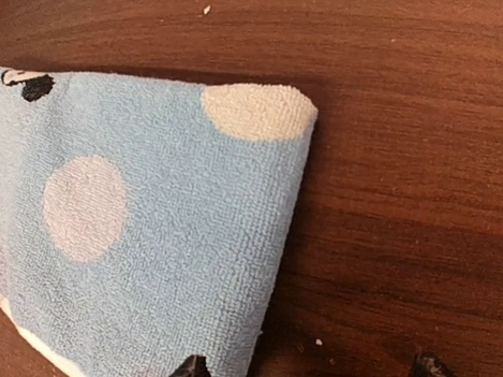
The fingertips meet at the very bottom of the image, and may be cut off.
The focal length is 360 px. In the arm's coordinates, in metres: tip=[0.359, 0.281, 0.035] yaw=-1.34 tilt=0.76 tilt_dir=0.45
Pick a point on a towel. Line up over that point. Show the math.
Towel: at (126, 202)
Going straight down, the gripper lands at: (323, 361)
Offset right in the image: about -0.069 m
Offset up in the image: about 0.054 m
Image right, in the arm's axes = (cos(yaw), sin(yaw)) = (cos(-1.34), sin(-1.34)) = (0.229, -0.973)
Image up, in the arm's axes = (-sin(yaw), cos(yaw)) = (0.973, 0.229)
Move = offset right * image right + offset up * image up = -0.069 * (0.229, -0.973) + 0.054 * (0.973, 0.229) = (0.037, 0.080) m
Goal = tip + move = (0.359, 0.281) + (0.037, 0.080) = (0.396, 0.361) m
Distance to move = sqrt(0.037^2 + 0.080^2) = 0.088 m
Lined up already (within 0.02 m)? 0.088 >= 0.02, so no
